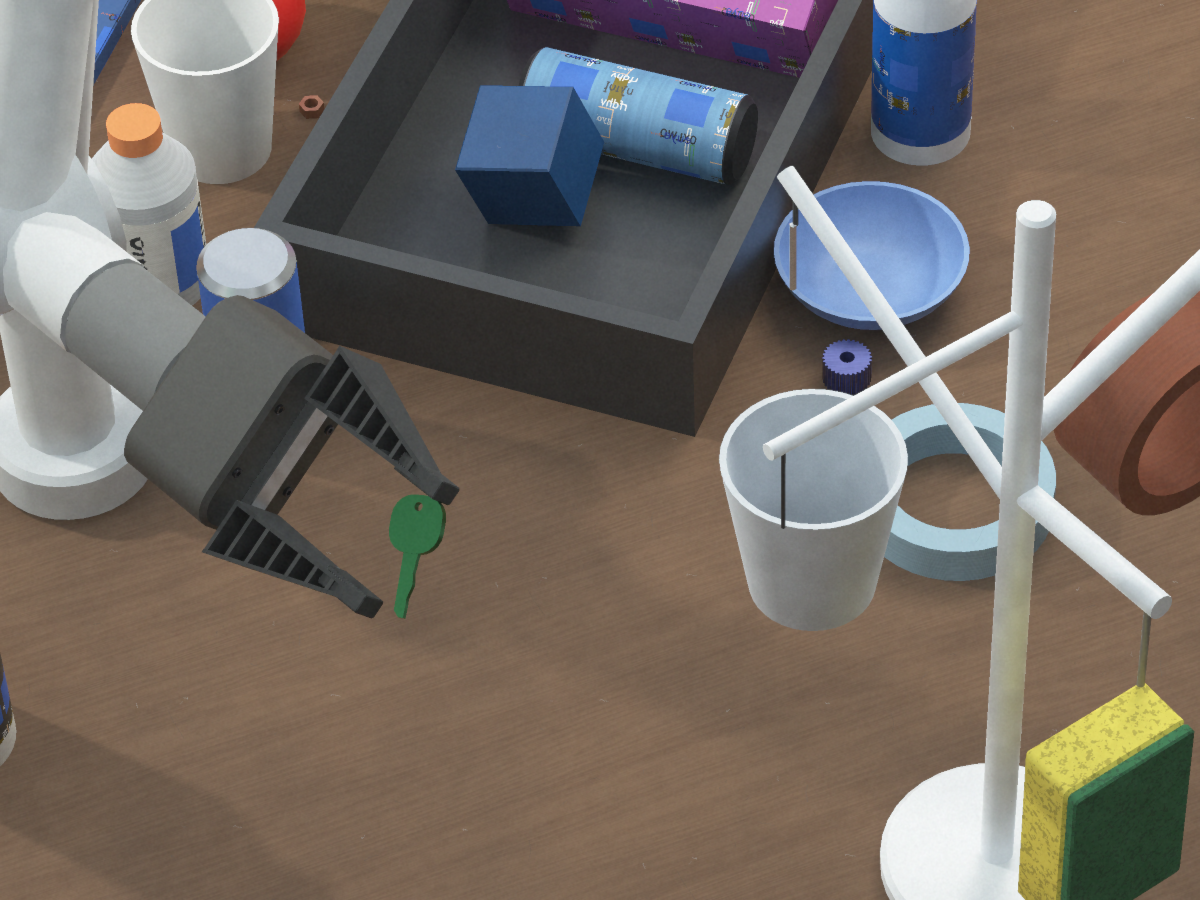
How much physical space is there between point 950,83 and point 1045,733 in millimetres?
429

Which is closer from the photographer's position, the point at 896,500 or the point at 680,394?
the point at 896,500

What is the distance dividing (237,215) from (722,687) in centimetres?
45.0

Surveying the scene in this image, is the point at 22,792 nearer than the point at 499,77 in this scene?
Yes

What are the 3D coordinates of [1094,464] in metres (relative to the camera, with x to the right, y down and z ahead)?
(0.232, 0.007, 2.028)

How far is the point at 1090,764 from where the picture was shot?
192.4 cm

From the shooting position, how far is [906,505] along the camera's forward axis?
7.676 feet

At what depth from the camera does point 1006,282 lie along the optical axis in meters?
2.449

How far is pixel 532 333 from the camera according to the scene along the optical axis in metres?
2.364

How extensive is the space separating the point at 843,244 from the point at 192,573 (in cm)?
49.5

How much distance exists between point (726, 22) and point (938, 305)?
23.6cm

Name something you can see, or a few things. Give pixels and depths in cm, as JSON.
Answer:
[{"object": "nut", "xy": [311, 103], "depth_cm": 256.1}]

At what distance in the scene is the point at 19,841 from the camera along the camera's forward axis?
2.207 meters

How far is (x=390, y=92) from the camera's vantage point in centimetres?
251.4

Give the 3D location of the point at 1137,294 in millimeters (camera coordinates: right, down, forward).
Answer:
(304, -88, 2439)

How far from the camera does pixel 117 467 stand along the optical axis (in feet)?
7.654

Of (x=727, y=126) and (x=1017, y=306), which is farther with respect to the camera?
(x=727, y=126)

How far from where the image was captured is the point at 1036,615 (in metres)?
2.285
